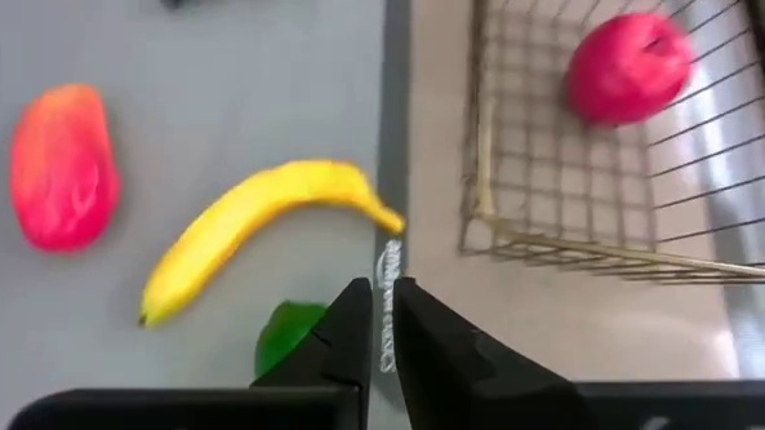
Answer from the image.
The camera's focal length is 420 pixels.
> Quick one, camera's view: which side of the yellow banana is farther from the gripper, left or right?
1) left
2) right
1) left
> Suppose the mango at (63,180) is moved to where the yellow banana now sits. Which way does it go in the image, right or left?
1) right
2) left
1) right
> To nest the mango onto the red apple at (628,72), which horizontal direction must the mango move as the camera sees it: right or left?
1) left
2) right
2) right
